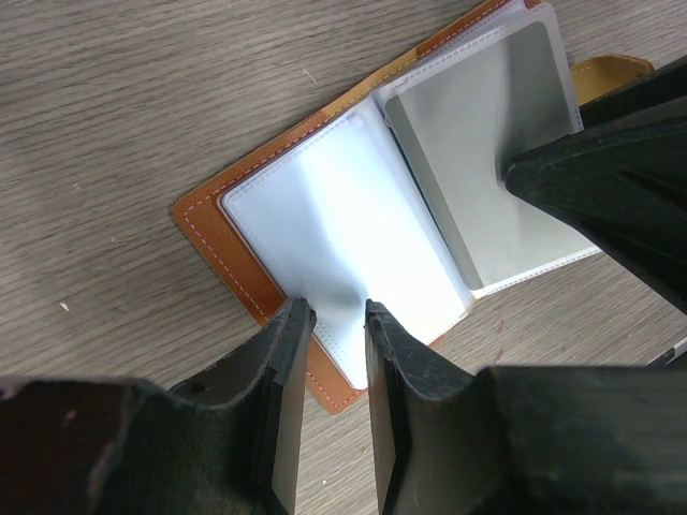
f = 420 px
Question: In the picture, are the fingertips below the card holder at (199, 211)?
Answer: Yes.

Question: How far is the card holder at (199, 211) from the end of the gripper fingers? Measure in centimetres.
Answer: 5.6 centimetres.

